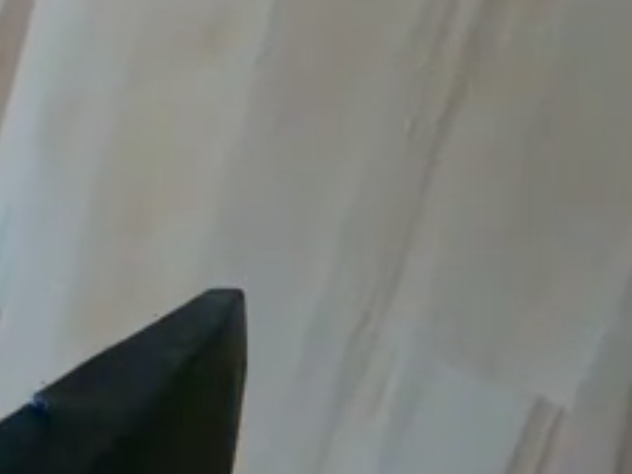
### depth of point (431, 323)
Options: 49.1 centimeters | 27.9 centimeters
27.9 centimeters

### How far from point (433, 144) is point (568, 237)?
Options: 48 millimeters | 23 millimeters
48 millimeters

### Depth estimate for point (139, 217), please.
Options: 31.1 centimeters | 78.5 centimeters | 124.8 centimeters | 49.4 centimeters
31.1 centimeters

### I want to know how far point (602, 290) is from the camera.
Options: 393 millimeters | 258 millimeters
258 millimeters

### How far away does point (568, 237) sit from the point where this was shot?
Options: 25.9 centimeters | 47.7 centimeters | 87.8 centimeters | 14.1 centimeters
25.9 centimeters

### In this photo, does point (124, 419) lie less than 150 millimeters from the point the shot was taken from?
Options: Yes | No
Yes

